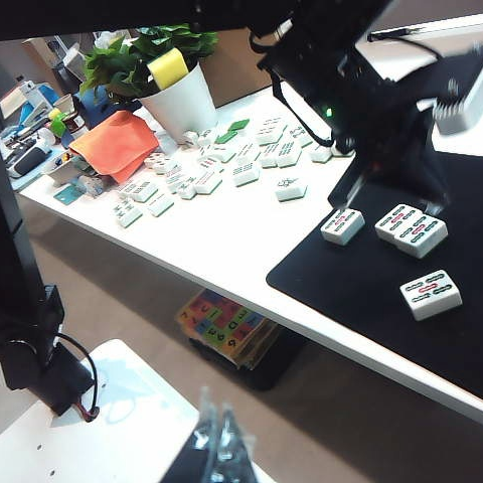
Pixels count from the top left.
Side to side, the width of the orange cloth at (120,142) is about 6.0 in.
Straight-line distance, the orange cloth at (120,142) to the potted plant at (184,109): 6.5 in.
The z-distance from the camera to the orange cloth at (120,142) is 39.6 in.
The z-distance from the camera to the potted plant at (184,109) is 37.9 in.
